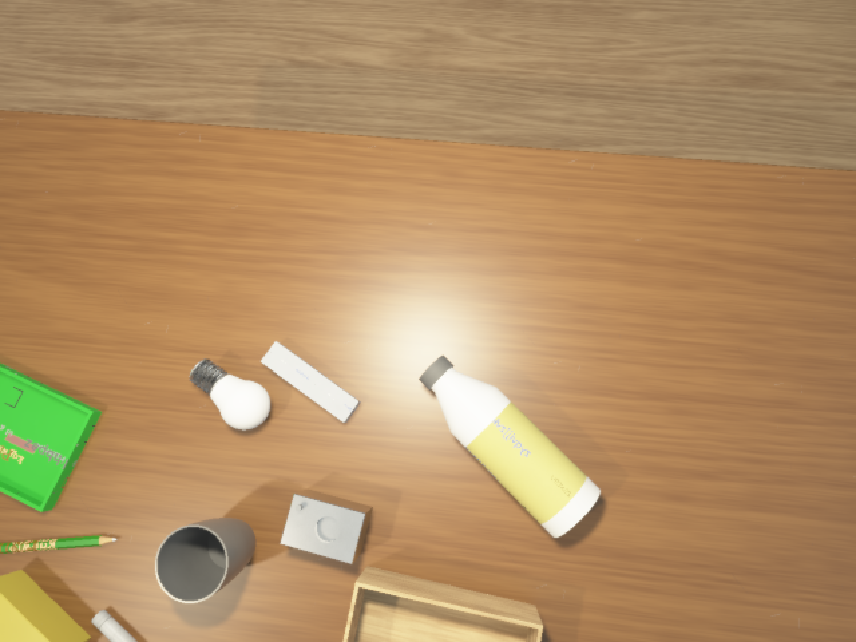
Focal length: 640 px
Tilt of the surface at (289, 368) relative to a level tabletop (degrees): 0
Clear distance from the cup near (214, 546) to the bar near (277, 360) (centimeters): 11.8
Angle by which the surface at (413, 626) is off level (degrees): 0
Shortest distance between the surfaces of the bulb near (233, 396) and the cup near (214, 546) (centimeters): 7.4
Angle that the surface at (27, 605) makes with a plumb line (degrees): 0
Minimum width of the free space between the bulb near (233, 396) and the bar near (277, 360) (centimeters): 1.7
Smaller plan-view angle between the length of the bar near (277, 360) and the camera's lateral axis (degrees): 35
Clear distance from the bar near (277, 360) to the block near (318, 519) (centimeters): 6.4
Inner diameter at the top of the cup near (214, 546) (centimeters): 5.3
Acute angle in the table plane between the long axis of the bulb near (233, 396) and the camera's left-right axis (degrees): 36
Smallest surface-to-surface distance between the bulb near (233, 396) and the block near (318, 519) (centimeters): 6.8
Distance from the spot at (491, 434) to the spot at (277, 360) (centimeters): 20.3
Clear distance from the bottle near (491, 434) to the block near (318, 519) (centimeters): 9.4
